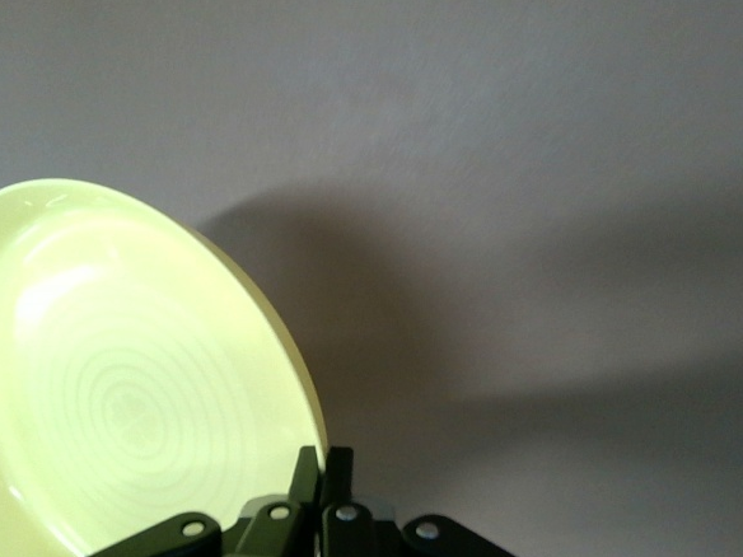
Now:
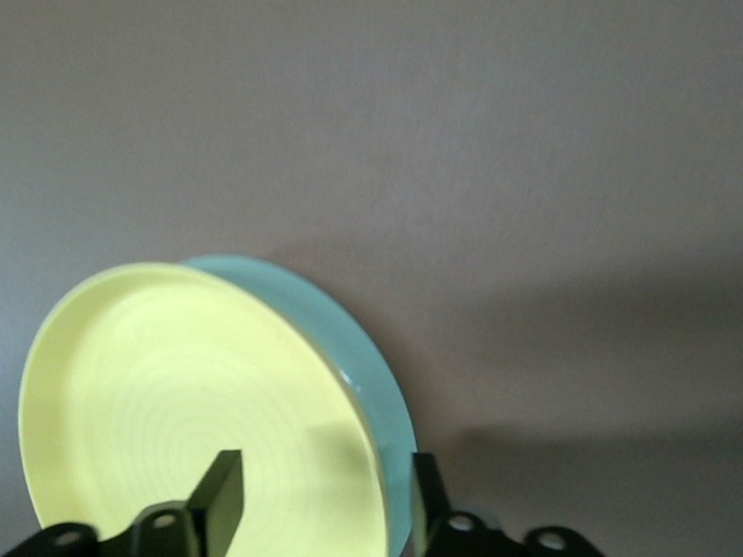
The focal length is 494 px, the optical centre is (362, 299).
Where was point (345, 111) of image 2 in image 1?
[219, 211]
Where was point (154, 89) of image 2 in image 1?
hidden
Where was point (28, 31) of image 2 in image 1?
out of view
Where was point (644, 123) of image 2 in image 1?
[428, 233]
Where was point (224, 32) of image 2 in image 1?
[124, 143]
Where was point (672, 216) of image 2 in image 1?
[454, 303]
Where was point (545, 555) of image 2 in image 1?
on the gripper
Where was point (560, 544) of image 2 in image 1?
on the gripper
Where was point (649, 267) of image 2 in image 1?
[442, 340]
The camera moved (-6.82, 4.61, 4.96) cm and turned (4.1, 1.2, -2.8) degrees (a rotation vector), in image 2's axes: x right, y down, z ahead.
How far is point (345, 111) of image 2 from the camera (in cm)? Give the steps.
Match in image 1: (219, 211)
Lens distortion: small
With the camera's turn undone = (219, 211) rotated by (-4.1, -1.2, 2.8) degrees = (213, 240)
Disparity in x = 213 - 345 = -132 px
Pixels from centre = 213 - 362 = -149 px
Depth = (focal length * move right - pixels from centre * move ahead) / disparity = (494 * (-6.82) - (-149) * 4.96) / (-132) = (-3369.08 - (-739.04)) / (-132) = -2630.04 / (-132) = 19.9 cm
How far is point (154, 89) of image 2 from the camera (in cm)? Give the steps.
Match in image 1: hidden, so can't triangulate
Depth ≈ 23.2 cm
